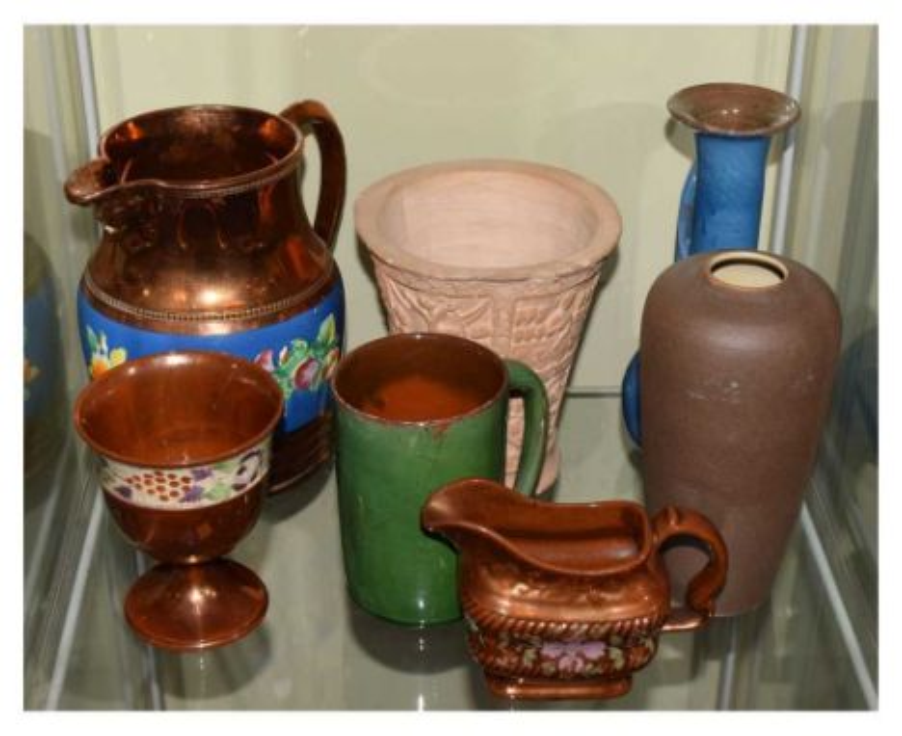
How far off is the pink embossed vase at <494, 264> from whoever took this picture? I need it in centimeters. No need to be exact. approximately 127 cm
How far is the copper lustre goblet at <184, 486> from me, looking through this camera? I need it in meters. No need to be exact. approximately 1.07 m
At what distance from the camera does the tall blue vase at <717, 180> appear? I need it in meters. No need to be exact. approximately 1.18 m
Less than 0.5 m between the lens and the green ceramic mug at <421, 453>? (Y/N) N
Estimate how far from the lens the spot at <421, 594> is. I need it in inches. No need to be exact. approximately 44 in
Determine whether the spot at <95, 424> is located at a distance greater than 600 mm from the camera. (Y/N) Y
